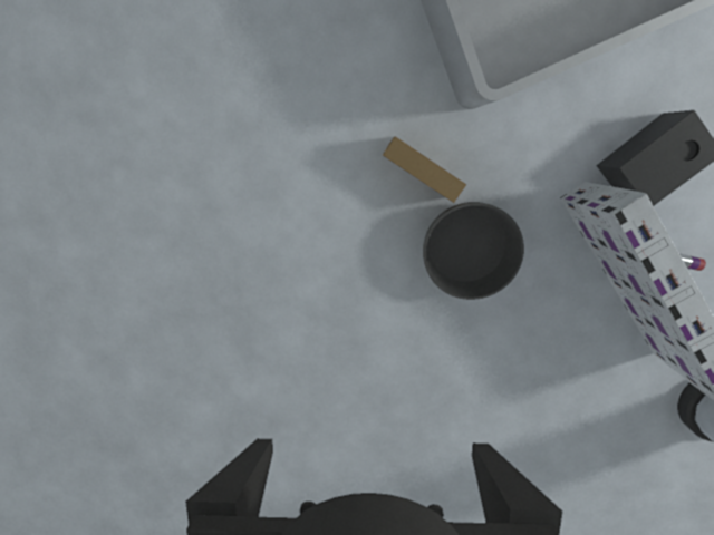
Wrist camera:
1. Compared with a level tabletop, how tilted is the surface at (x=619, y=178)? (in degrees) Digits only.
89
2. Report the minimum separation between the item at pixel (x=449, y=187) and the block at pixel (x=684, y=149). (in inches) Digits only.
5.7
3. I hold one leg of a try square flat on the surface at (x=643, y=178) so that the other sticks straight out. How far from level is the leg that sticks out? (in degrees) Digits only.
90
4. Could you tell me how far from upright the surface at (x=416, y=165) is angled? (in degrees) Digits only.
90
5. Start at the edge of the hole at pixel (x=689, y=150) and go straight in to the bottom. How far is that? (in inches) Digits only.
0.2
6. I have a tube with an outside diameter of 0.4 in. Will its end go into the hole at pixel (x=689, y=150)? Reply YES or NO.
YES
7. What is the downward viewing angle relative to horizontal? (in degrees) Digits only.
74
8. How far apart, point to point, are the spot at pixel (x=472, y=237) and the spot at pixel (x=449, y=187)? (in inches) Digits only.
3.3
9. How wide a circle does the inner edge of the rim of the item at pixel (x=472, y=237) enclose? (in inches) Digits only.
3.9
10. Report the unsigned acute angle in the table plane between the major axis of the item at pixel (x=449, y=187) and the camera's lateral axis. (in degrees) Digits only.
33
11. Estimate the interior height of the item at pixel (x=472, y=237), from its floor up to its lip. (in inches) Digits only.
1.4
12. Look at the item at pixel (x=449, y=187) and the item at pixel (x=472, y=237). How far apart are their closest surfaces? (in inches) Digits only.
0.2
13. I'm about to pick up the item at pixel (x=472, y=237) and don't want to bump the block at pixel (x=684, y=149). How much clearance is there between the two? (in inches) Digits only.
4.2
